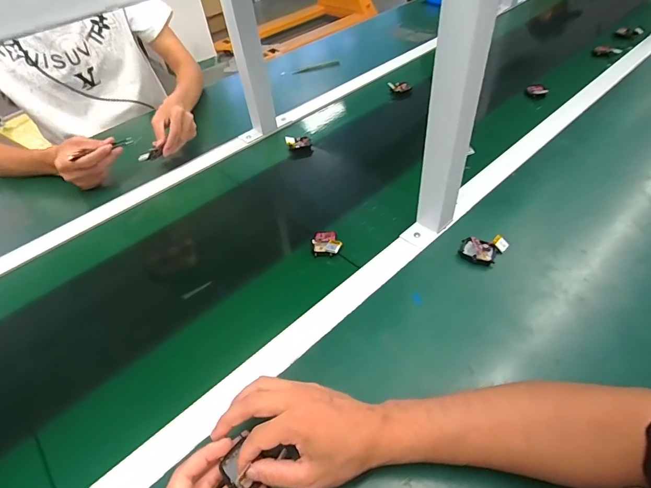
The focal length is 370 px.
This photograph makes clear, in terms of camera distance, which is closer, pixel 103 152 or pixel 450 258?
pixel 450 258

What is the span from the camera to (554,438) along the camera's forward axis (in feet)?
0.993

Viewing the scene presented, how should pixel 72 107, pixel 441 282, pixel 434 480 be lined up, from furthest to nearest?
pixel 72 107
pixel 441 282
pixel 434 480

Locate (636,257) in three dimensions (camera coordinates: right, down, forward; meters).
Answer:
(0.406, 0.017, 0.490)

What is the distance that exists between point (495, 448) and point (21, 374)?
1.250 meters

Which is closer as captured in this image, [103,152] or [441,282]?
[441,282]

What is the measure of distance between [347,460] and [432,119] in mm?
368

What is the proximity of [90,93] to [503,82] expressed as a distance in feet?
4.351

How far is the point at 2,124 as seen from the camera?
190.8 centimetres

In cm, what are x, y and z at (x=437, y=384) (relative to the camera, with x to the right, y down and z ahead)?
(12.1, 15.2, 40.6)

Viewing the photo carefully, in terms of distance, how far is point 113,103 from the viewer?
2.901ft

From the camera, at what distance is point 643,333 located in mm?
427

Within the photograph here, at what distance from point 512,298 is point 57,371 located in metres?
1.239

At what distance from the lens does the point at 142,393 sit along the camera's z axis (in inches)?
21.84

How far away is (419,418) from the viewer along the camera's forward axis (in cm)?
32.7

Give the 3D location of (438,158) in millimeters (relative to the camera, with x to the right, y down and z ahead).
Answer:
(143, -108, 474)

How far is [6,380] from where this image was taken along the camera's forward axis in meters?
1.027

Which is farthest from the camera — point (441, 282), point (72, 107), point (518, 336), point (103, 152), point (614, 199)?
point (72, 107)

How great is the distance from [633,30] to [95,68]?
1229mm

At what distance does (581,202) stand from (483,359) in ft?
1.013

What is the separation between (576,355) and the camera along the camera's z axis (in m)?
0.414

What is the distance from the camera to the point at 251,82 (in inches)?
27.94

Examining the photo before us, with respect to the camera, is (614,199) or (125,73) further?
(125,73)
